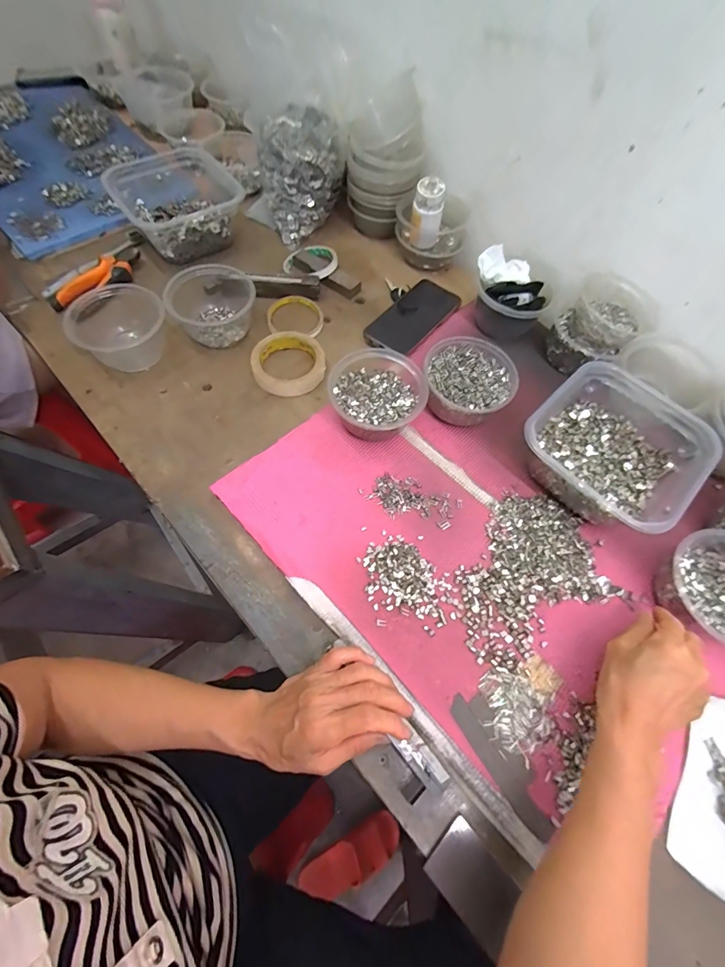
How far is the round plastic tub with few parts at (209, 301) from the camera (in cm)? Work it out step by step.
Edge pixels: (162, 297), (256, 297)
True span ≈ 13.1 cm
Span in pixels = 256 - 162 = 94 px
Focal length ≈ 390 px
Distance from the camera = focal length · true span / span in pixels = 390 · 13.1 / 94 = 54.4 cm
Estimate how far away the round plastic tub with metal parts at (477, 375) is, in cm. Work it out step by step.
Edge pixels: (427, 381), (519, 381)
True span ≈ 11.9 cm
Span in pixels = 519 - 427 = 92 px
Distance from the camera = focal length · true span / span in pixels = 390 · 11.9 / 92 = 50.4 cm
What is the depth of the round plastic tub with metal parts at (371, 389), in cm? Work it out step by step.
Edge pixels: (328, 394), (428, 394)
True span ≈ 12.5 cm
Span in pixels = 428 - 328 = 100 px
Distance from the camera = focal length · true span / span in pixels = 390 · 12.5 / 100 = 48.8 cm
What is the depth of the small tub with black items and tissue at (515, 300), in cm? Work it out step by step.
Edge pixels: (500, 244), (500, 342)
True span ≈ 13.9 cm
Span in pixels = 342 - 244 = 98 px
Distance from the camera = focal length · true span / span in pixels = 390 · 13.9 / 98 = 55.3 cm
